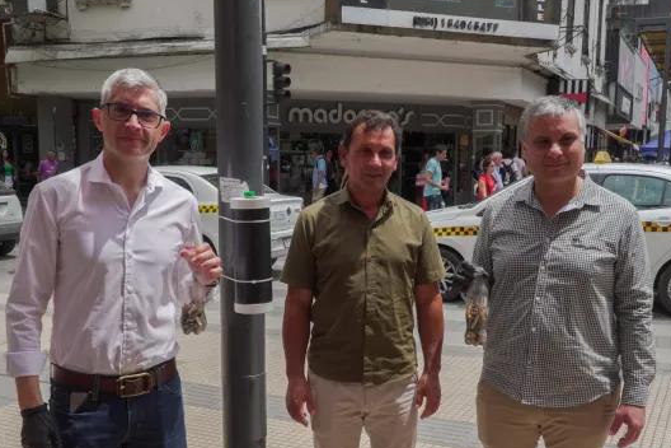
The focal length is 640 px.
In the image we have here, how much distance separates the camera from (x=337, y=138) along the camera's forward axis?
17.7 metres

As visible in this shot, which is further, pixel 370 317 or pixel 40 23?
pixel 40 23

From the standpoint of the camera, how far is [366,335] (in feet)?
7.94

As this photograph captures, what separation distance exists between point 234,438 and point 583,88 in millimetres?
18858

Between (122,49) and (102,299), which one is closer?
(102,299)

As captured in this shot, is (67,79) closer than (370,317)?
No

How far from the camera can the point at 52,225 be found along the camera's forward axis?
2.04 meters

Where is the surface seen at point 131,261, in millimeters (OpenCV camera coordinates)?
(-676, 124, 2133)

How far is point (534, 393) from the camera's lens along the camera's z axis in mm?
2319

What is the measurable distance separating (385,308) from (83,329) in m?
1.07

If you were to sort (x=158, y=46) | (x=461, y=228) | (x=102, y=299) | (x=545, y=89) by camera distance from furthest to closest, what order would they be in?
(x=545, y=89), (x=158, y=46), (x=461, y=228), (x=102, y=299)

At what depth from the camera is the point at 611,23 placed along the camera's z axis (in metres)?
26.2

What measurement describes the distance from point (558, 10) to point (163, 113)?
48.7 feet

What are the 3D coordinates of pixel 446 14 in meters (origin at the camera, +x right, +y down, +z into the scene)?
(2.50, -4.70, 14.32)

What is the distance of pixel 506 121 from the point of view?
19.3m

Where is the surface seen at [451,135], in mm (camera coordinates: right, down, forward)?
(3368, -2558, 18470)

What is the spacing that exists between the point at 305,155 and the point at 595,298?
621 inches

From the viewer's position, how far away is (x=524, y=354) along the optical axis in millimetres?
2341

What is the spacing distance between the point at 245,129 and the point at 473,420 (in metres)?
2.64

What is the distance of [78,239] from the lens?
6.79 feet

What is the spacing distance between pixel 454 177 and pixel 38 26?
1207 centimetres

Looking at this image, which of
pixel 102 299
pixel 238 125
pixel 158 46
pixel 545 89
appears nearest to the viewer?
pixel 102 299

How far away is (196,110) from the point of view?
17128 mm
